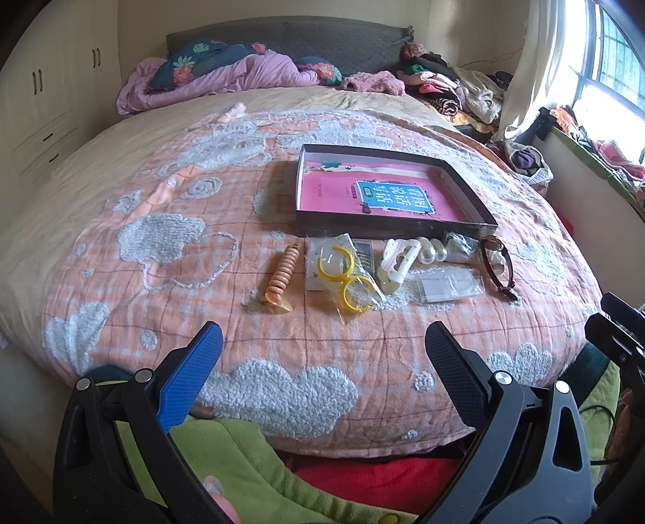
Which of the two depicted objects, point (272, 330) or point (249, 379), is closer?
point (249, 379)

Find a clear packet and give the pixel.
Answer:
[450, 284]

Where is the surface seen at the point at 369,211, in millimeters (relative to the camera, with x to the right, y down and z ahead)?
(71, -68, 359)

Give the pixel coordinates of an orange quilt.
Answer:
(201, 226)

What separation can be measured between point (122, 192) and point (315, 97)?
96.0cm

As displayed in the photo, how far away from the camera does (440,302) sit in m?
0.259

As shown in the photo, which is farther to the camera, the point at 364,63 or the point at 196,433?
the point at 364,63

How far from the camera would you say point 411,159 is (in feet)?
1.527

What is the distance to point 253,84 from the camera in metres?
1.211

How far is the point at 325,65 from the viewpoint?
1262mm

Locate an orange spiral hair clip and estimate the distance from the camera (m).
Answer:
[279,276], 0.257 m

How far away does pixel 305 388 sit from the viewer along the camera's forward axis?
0.202 m

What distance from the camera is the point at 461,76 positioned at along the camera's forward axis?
134.6cm

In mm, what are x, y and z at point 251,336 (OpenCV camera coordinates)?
(-67, 76, 222)

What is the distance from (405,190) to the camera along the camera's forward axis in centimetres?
40.7

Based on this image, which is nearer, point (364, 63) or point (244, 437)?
point (244, 437)

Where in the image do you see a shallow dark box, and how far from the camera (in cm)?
[467, 189], 39.2 cm

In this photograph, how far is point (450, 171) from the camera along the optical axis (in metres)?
0.442

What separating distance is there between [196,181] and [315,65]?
1.398 metres

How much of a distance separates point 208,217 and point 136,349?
20.8 cm
